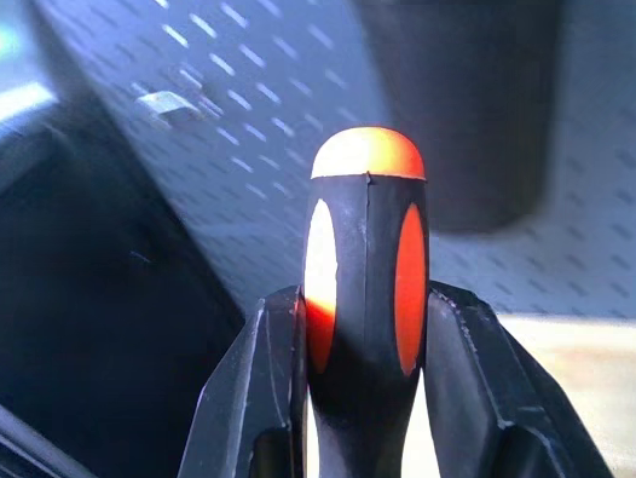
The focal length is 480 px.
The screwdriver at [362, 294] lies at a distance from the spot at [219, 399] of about 0.029 meters.
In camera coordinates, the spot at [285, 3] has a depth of 0.259 meters.
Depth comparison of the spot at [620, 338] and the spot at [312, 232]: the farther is the spot at [620, 338].
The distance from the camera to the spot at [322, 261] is 0.086 meters.
